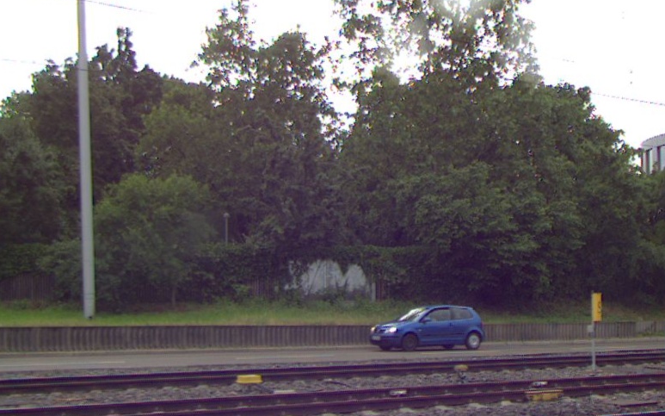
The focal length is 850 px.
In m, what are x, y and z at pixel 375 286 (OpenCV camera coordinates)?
(1.78, 3.11, 34.73)

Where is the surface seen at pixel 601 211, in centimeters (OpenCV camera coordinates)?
(1160, 18, 3656)

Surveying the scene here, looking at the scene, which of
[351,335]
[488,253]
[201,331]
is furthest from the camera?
[488,253]

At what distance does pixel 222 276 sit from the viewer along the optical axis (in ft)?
110

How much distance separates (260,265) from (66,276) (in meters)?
7.51

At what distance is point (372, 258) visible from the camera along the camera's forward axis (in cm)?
3467

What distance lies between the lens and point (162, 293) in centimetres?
3328

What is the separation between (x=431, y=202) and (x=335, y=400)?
69.1ft

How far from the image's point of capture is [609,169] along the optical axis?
1461 inches

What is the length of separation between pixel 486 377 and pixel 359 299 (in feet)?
58.0

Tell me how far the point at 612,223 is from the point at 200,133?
19.0 meters

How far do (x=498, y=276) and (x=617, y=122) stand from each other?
20775 millimetres

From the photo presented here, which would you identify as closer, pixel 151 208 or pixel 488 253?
pixel 151 208

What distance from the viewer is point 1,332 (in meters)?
23.7

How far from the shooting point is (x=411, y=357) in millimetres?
19750

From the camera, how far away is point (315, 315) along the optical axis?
1115 inches

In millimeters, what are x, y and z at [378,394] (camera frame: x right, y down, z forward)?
(678, 2645, 12332)

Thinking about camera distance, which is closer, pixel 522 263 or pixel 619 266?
pixel 522 263

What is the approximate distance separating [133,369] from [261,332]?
35.5 feet

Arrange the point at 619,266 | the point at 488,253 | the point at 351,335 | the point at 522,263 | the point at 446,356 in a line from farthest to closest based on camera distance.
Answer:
the point at 619,266 > the point at 522,263 > the point at 488,253 > the point at 351,335 > the point at 446,356

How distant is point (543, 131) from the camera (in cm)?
4034

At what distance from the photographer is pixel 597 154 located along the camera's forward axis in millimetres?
37408

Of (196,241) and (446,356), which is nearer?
(446,356)
